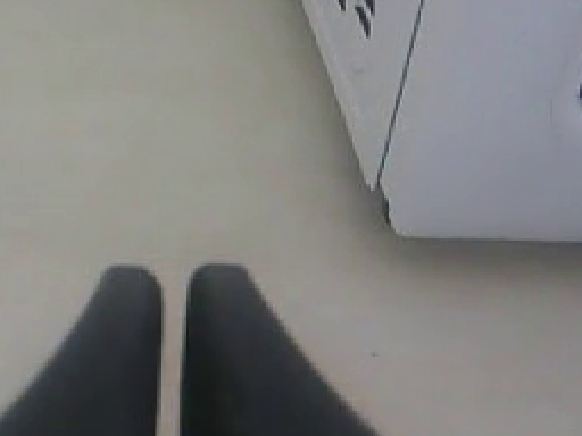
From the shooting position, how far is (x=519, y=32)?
0.371 m

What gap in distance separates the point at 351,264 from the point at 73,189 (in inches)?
4.45

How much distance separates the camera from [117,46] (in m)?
0.532

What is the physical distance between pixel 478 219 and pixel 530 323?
0.134 ft

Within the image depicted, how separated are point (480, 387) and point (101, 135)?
18.9 centimetres

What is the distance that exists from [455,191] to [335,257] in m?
0.055

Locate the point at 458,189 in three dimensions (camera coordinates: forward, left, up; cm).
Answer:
(40.4, -5.9, 1.0)

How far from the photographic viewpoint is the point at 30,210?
428mm

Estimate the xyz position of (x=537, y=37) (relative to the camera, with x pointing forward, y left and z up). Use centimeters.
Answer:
(37.4, -8.1, 6.0)

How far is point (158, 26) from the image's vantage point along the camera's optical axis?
553 mm

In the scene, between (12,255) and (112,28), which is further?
(112,28)

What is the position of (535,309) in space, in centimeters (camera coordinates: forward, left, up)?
(42.4, -8.8, -3.2)

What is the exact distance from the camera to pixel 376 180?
1.421 ft

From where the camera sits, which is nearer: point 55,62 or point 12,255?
point 12,255

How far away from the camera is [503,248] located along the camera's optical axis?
448mm

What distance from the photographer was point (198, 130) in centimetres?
48.5

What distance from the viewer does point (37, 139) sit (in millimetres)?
464

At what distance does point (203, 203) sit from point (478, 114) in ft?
0.389

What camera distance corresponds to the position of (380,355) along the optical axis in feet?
1.294

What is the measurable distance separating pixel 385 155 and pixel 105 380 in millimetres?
335
